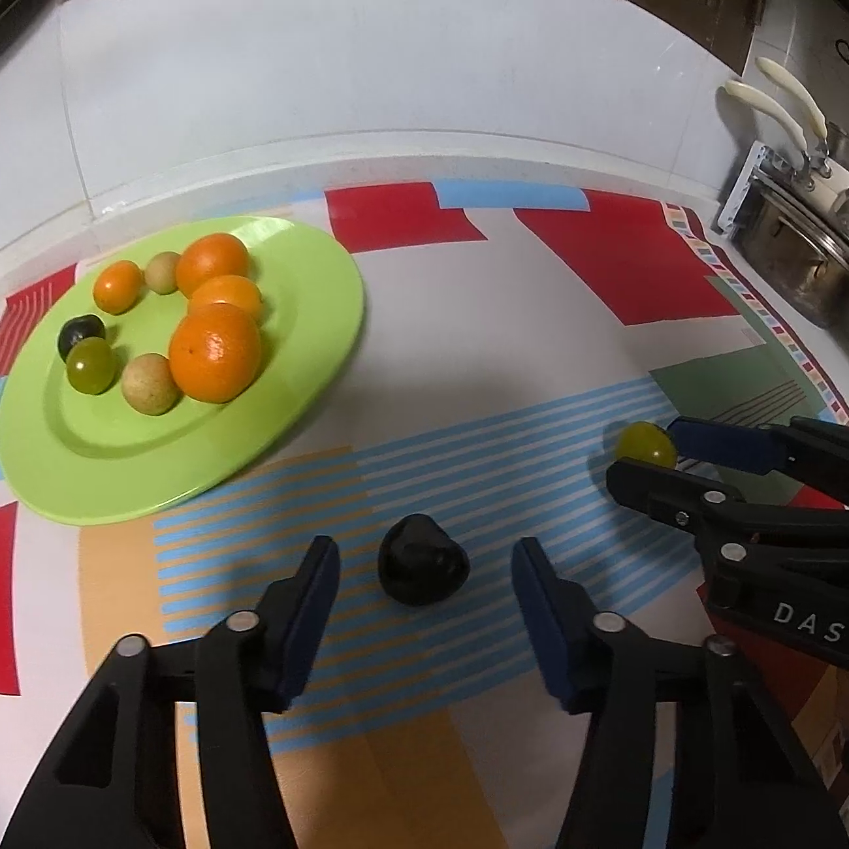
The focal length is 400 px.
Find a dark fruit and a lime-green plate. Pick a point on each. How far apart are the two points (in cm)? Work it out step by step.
Dark fruit: pixel (424, 564), depth ~ 11.0 cm
Lime-green plate: pixel (79, 458), depth ~ 12.5 cm
Difference across the image ~ 15.1 cm
Depth difference = 12.5 - 11.0 = 1.5 cm
Straight-line distance = sqrt(difference across the image**2 + depth difference**2) = sqrt(15.1**2 + 1.5**2) = 15.2 cm
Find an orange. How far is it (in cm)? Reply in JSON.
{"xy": [213, 349], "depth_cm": 13.2}
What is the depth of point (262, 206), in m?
0.236
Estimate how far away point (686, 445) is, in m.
0.154
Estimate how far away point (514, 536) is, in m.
0.140
